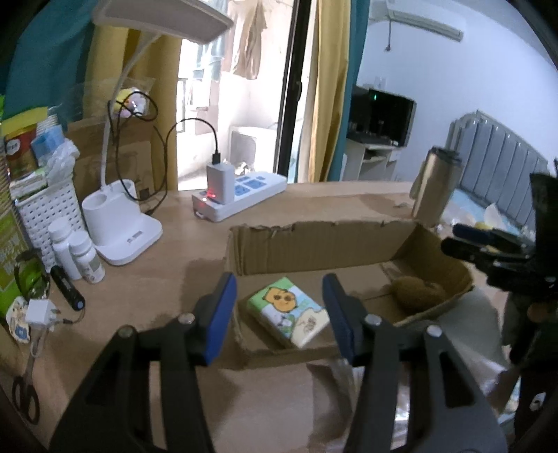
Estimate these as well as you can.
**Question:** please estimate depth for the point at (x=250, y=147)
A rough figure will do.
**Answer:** 229 centimetres

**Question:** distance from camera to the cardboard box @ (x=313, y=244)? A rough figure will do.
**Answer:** 23 centimetres

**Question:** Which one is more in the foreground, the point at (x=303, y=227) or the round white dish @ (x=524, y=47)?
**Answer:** not found

